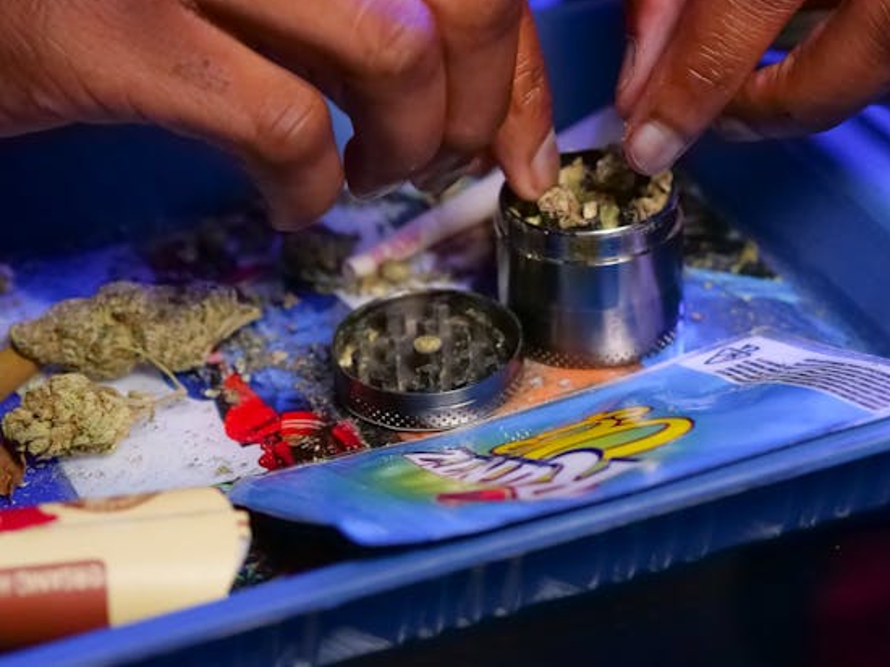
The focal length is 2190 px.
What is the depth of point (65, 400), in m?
0.45
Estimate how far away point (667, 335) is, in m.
0.49
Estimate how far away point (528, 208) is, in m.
0.48
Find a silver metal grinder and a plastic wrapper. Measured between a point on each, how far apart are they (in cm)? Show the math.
Silver metal grinder: at (591, 282), depth: about 47.4 cm
Plastic wrapper: at (601, 444), depth: about 40.2 cm
Difference across the image: about 2.8 cm
Depth difference = 47.4 - 40.2 = 7.2 cm
Total distance = sqrt(difference across the image^2 + depth difference^2) = sqrt(2.8^2 + 7.2^2) = 7.7 cm
